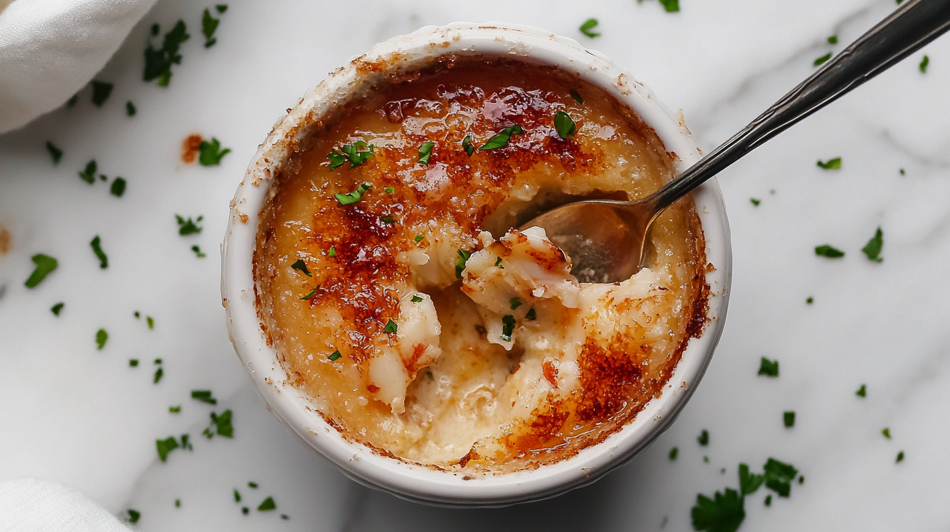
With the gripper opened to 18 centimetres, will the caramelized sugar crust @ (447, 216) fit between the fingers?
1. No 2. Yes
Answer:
2.
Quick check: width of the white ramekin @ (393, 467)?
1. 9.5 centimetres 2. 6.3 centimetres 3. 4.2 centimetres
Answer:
1.
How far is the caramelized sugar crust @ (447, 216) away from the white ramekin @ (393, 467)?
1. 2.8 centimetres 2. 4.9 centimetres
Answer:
2.
